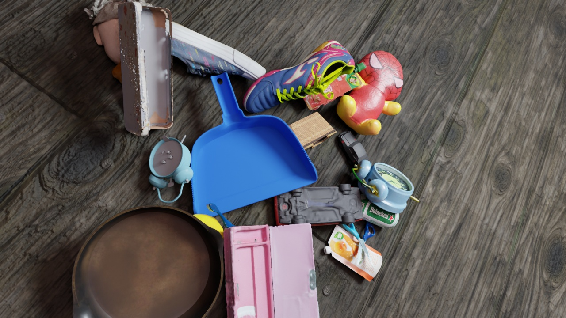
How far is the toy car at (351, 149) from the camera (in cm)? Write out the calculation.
Opposite edges: (342, 132), (357, 164)
Real size across the view: about 8.2 cm
Size in the image = sqrt((357 - 342)^2 + (164 - 132)^2) = 35 px
Focal length: about 410 px
Depth = focal length * real size / size in the image = 410 * 8.2 / 35 = 96.1 cm
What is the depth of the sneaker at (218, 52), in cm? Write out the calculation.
Opposite edges: (172, 31), (265, 73)
Real size across the view: about 20.6 cm
Size in the image = sqrt((265 - 172)^2 + (73 - 31)^2) = 102 px
Depth = focal length * real size / size in the image = 410 * 20.6 / 102 = 82.8 cm
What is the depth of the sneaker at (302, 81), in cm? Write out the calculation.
Opposite edges: (245, 110), (351, 55)
Real size across the view: about 24.2 cm
Size in the image = sqrt((351 - 245)^2 + (110 - 55)^2) = 119 px
Depth = focal length * real size / size in the image = 410 * 24.2 / 119 = 83.4 cm
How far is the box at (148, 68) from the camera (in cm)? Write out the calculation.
Opposite edges: (139, 2), (141, 135)
Real size across the view: about 23.4 cm
Size in the image = sqrt((141 - 139)^2 + (135 - 2)^2) = 133 px
Depth = focal length * real size / size in the image = 410 * 23.4 / 133 = 72.1 cm
